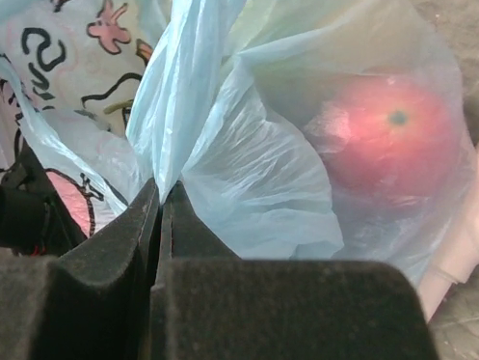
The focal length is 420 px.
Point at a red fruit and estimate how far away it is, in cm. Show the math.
Location: (385, 130)
Endpoints: (357, 79), (416, 197)
Span in pixels = √((416 − 357)² + (197 − 79)²) = 132 px
Actual span ≈ 7.0 cm
Distance = focal length × actual span ÷ span in pixels = 420 × 7.0 ÷ 132 = 22.3 cm
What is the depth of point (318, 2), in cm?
20.8
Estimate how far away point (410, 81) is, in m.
0.219
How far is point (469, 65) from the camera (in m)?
0.274
